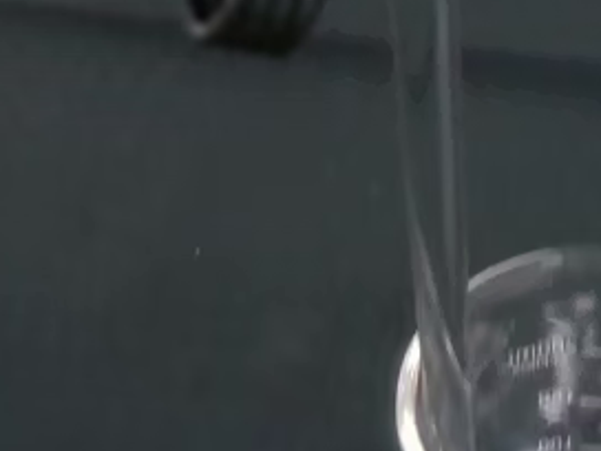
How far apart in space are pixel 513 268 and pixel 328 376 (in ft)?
0.385

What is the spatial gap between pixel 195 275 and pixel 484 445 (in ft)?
0.428

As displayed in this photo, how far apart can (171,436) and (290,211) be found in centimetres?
8.4

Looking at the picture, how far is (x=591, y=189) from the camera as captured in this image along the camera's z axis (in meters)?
0.396

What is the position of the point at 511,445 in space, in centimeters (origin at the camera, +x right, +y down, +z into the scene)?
(4.4, 4.6, 28.8)

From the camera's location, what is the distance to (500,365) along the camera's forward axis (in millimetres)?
268

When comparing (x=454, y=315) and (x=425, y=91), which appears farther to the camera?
(x=425, y=91)

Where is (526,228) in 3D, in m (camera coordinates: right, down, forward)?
(0.064, 0.001, 0.389)

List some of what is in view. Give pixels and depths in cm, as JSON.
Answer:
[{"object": "rod", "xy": [436, 213], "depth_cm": 39.6}]

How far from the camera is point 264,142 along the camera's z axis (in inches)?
16.70

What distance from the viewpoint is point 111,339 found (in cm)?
37.8

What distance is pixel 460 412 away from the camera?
26.7 cm

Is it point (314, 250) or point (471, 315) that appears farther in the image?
point (314, 250)

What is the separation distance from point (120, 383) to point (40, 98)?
0.415ft

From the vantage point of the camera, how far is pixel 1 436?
360 millimetres

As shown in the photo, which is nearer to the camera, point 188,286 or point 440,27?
point 188,286

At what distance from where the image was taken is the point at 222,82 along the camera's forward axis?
0.445 m

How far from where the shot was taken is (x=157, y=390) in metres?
0.364
